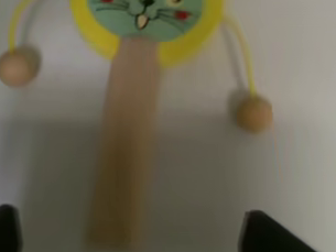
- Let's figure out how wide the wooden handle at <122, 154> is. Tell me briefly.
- 15 mm wide.
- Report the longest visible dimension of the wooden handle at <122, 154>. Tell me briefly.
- It measures roughly 66 mm.
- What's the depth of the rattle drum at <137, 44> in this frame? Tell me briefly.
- Approximately 119 mm.
